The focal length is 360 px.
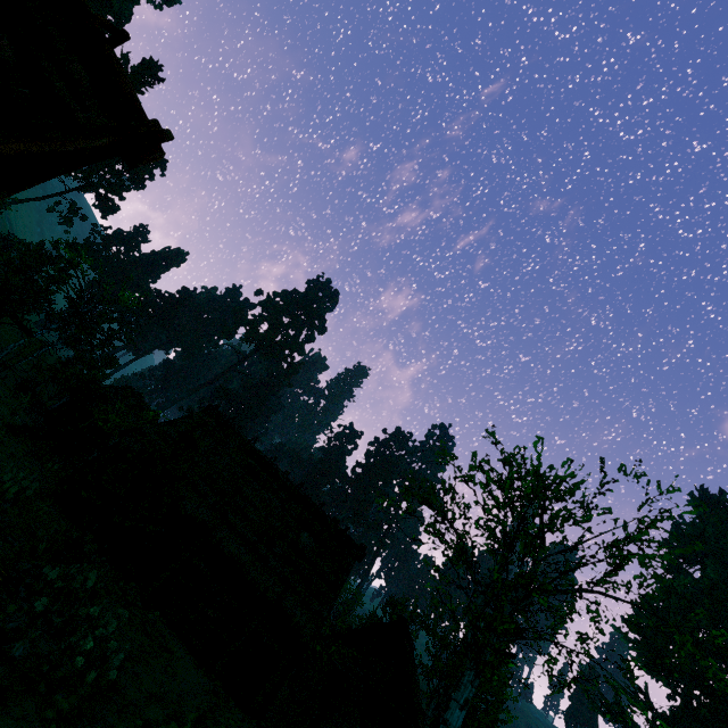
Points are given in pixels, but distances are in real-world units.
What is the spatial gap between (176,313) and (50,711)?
70495 millimetres

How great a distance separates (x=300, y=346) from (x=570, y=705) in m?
96.4

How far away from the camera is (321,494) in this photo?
76.0m

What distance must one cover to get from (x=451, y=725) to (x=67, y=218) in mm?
76469

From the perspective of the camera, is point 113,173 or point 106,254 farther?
point 106,254

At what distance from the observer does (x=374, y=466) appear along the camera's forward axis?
7619cm

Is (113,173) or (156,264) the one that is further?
(156,264)

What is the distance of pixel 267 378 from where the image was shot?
76375 mm

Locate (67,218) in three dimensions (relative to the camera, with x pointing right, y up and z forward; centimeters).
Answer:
(-4719, 2310, 5797)

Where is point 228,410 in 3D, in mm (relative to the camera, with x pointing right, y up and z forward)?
(-26514, -8986, 71000)

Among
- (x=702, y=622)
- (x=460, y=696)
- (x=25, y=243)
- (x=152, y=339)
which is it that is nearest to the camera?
(x=460, y=696)

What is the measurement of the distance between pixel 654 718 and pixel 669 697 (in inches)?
527

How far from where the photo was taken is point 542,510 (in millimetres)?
18141

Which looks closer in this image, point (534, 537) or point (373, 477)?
point (534, 537)

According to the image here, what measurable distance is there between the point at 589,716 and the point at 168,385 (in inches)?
4462

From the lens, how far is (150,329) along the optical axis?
6756 centimetres

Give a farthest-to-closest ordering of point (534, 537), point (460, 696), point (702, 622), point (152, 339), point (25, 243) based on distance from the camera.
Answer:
point (152, 339) → point (702, 622) → point (25, 243) → point (534, 537) → point (460, 696)

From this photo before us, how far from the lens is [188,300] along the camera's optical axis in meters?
71.3

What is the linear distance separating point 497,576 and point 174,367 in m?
75.5

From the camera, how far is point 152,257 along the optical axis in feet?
242

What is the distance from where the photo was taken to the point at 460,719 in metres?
13.1

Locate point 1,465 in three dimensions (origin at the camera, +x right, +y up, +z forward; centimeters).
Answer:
(-1439, -404, 1445)

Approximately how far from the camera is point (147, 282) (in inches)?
3029
